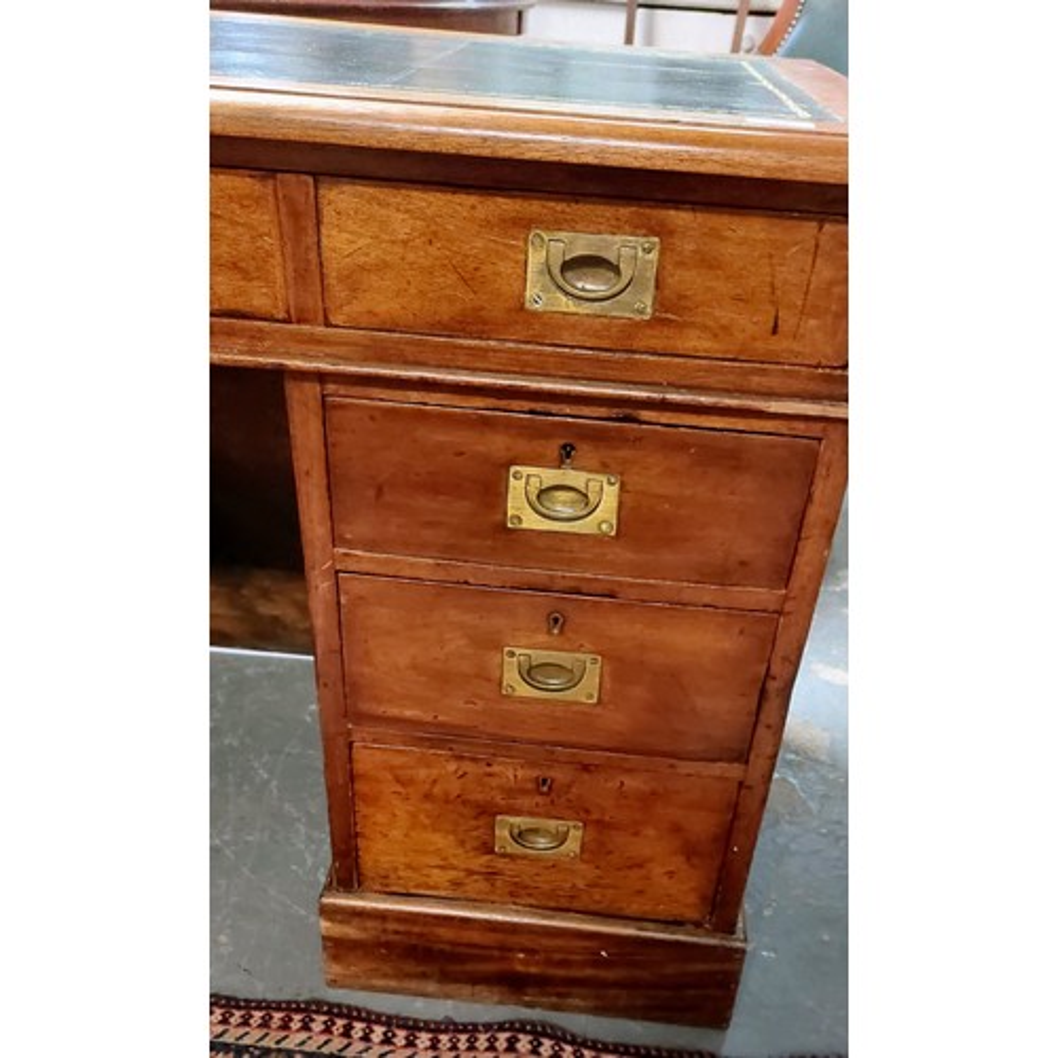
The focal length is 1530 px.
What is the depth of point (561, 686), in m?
1.358
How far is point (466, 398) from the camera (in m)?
1.224
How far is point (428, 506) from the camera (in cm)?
127.8
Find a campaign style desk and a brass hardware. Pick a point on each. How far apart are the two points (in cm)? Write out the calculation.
Campaign style desk: at (542, 481), depth ≈ 124.8 cm
Brass hardware: at (591, 274), depth ≈ 115.0 cm
Gap in the image plane ≈ 15.6 cm
Depth gap = 124.8 − 115.0 = 9.8 cm
Straight-line distance = √(gap in the image plane² + depth gap²) = √(15.6² + 9.8²) = 18.4 cm
